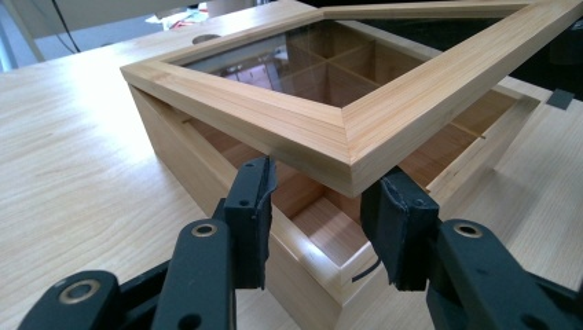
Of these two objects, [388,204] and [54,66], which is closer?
[388,204]

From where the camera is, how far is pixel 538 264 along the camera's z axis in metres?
0.211

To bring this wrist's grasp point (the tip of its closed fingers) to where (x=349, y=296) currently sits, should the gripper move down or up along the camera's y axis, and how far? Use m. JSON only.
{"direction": "down", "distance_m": 0.047}

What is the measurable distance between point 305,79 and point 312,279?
7.08 inches

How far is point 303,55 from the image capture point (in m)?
0.306

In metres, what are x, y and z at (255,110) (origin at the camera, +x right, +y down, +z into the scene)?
(-0.013, -0.019, 0.105)

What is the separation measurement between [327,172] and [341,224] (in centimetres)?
15.1

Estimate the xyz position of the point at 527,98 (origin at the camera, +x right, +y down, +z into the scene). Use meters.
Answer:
(0.182, -0.051, 0.228)

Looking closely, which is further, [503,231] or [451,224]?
[503,231]

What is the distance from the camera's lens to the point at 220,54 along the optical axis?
0.265 meters

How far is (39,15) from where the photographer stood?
123.1 cm

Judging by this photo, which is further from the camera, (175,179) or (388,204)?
(175,179)

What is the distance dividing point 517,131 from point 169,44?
1.522 feet

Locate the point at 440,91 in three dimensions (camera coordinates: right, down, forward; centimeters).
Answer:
(4.9, -2.4, 9.8)

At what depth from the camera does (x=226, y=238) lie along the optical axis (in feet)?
0.212

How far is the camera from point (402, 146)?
3.44 inches

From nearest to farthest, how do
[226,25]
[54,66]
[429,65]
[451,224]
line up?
[451,224] → [429,65] → [54,66] → [226,25]

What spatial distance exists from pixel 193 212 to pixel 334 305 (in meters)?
0.152

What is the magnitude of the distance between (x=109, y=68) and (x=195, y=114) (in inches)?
13.41

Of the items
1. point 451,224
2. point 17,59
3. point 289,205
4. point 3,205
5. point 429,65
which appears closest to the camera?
point 451,224

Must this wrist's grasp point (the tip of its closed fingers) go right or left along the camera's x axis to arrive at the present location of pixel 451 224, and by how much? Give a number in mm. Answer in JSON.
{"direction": "right", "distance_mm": 27}

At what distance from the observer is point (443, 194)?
15.9 cm

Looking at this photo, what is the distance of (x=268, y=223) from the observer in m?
0.086

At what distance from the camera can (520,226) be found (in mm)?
234

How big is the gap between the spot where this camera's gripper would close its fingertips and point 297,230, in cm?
3.7

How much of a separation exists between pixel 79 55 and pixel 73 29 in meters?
1.213

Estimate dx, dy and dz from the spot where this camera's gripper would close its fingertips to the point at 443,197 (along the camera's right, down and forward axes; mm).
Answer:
(71, 10, 45)
